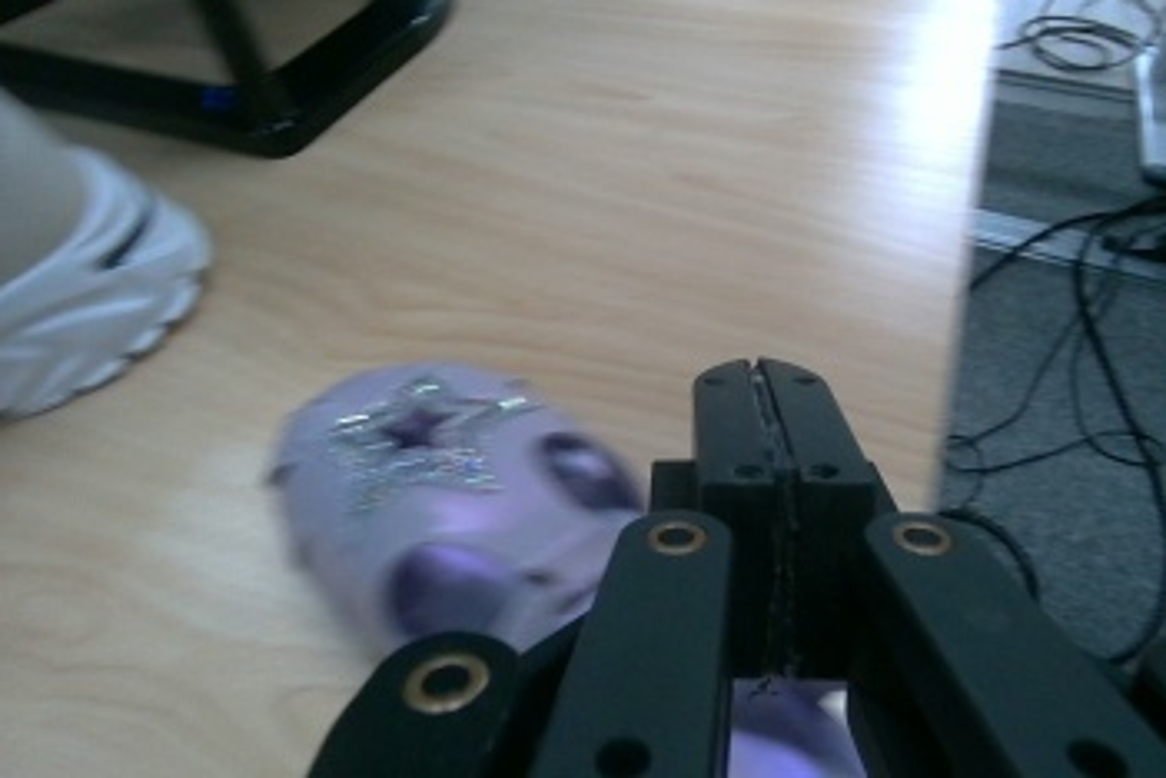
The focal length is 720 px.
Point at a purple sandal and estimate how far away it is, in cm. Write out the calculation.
Location: (440, 480)
Edge pixels: (332, 604), (556, 412)
Apparent size = sqrt((556 - 332)**2 + (604 - 412)**2) = 295 px
Actual size ~ 6.1 cm
Distance from the camera = focal length * actual size / apparent size = 720 * 6.1 / 295 = 14.9 cm
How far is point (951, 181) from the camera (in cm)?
29.8
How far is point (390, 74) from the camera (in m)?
0.350
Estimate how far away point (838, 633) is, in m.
0.079
